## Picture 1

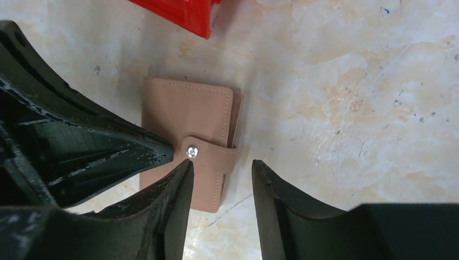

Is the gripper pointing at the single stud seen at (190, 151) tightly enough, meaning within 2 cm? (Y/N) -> N
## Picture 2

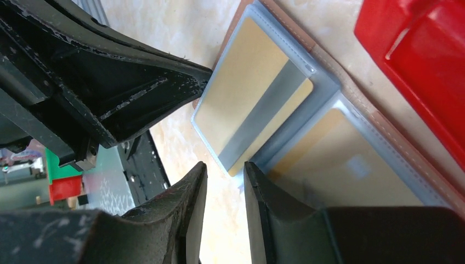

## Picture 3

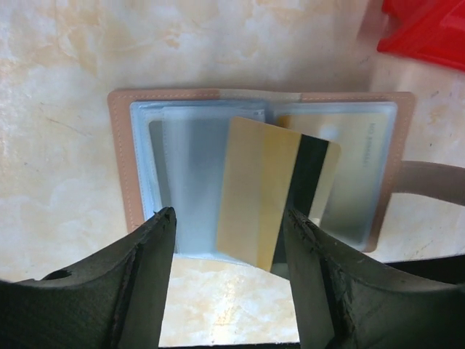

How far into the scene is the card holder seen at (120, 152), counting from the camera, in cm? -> 17.7 cm
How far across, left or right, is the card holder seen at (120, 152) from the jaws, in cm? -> left 6.2 cm
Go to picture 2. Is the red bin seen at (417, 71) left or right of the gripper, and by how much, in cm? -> right 5.1 cm
